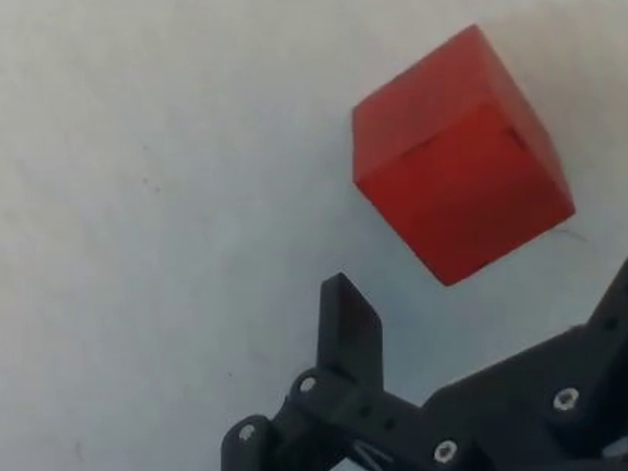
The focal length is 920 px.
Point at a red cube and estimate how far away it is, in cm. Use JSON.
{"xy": [456, 154], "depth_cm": 26.7}
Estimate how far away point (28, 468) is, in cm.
41.7
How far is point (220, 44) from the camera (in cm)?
29.5
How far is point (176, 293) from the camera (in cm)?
35.7
